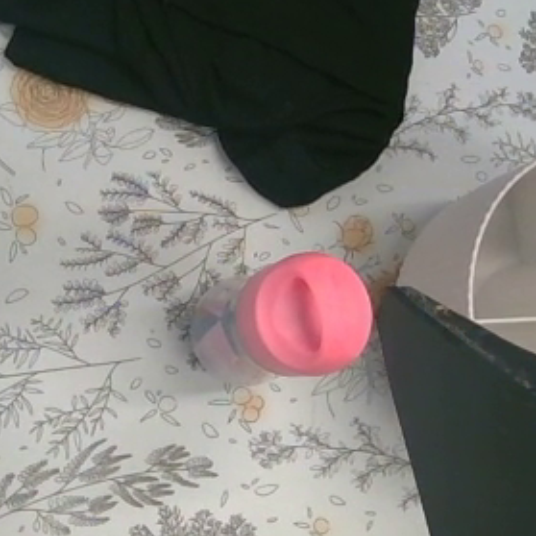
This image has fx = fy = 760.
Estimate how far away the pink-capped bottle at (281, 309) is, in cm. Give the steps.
Actual span ≈ 3.9 cm
Opposite edges: (280, 260), (283, 376)
Span in the image = √((283 − 280)² + (376 − 260)²) = 116 px
Depth = focal length × actual span / span in the image = 760 × 3.9 / 116 = 25.6 cm
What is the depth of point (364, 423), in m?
0.37
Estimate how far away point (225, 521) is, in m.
0.35
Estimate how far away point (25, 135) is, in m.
0.38
